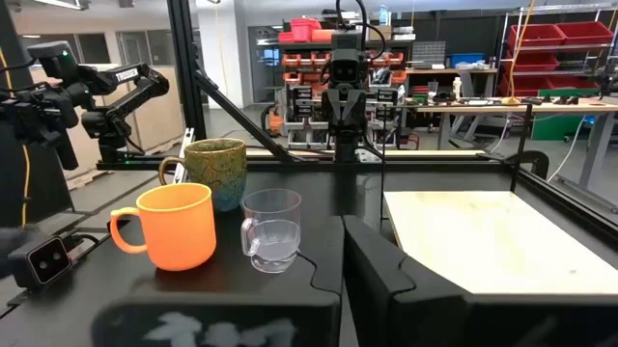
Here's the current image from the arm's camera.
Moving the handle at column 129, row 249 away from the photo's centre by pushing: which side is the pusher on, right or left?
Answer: Right.
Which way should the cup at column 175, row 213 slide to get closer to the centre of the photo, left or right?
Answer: Right.
